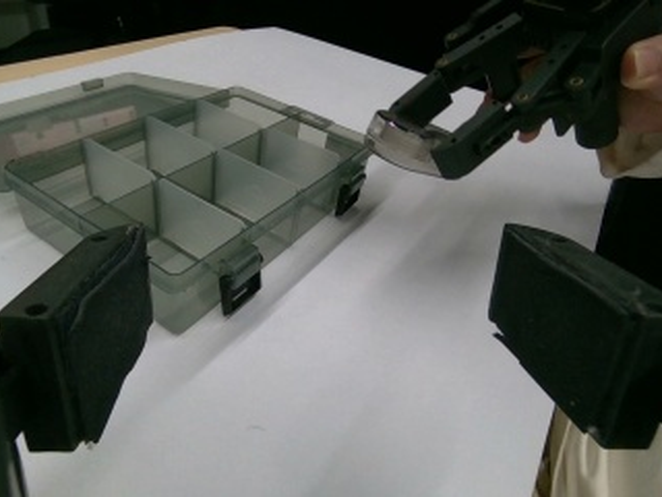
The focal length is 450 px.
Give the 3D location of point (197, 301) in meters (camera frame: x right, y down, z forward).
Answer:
(-0.064, 0.025, 0.209)

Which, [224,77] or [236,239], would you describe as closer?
[236,239]

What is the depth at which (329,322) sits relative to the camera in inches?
9.31

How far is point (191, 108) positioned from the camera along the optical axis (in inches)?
12.73

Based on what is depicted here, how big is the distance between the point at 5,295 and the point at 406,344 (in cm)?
20.3

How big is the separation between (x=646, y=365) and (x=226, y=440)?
0.492 feet

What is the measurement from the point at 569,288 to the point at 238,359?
15.8 centimetres

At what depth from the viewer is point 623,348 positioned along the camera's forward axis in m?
0.072

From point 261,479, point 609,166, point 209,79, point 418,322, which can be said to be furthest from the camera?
point 209,79

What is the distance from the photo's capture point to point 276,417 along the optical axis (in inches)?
7.41

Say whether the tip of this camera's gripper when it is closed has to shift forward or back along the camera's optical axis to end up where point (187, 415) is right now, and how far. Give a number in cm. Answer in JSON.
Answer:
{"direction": "forward", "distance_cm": 6.9}

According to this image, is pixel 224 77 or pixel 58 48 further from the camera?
pixel 58 48

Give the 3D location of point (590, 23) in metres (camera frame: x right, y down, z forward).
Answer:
(0.124, -0.108, 0.225)

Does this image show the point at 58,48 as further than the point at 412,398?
Yes

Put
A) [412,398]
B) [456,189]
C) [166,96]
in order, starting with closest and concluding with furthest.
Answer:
[412,398]
[456,189]
[166,96]

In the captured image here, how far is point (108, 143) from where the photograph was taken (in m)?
0.275

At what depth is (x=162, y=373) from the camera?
19.3 centimetres

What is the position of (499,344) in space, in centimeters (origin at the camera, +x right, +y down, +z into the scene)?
(9.0, 5.2, 24.8)

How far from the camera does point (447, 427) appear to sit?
0.663ft

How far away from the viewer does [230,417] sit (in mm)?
184

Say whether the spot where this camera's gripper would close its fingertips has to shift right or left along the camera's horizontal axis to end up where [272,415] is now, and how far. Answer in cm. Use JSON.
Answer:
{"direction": "left", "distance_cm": 2.6}

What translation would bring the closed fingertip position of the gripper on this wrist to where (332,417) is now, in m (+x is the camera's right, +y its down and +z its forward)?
(0.000, 0.071, 0.082)

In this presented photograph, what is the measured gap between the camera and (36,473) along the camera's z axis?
152 millimetres

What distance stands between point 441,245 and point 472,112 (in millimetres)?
280

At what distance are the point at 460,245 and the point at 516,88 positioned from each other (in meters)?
0.104

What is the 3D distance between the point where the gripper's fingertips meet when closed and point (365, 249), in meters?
0.181

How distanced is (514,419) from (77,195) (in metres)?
0.272
